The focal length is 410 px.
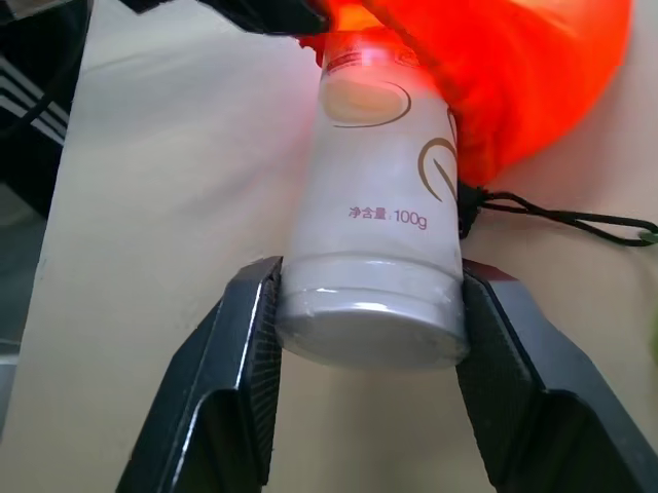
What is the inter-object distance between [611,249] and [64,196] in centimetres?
24.4

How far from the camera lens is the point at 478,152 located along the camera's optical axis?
132 millimetres

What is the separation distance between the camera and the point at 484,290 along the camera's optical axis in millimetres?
75

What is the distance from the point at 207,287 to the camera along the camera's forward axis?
15.6 centimetres

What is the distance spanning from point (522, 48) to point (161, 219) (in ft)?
0.509

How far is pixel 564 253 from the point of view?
0.136 metres

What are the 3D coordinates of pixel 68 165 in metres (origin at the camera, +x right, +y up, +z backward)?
(-0.143, 0.045, -0.225)

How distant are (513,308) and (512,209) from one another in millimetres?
88

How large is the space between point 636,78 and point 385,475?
20.4 centimetres

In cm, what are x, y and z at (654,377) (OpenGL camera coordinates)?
(9.0, -3.6, -11.0)

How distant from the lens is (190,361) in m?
0.064

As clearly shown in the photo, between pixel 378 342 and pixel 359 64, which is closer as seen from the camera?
pixel 378 342

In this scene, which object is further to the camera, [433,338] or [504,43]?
[504,43]

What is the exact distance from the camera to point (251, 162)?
0.197m

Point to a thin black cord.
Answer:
(555, 219)

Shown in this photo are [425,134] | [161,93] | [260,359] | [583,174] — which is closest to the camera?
[260,359]

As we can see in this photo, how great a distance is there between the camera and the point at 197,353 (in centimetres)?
6.5

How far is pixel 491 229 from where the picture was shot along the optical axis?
0.473ft
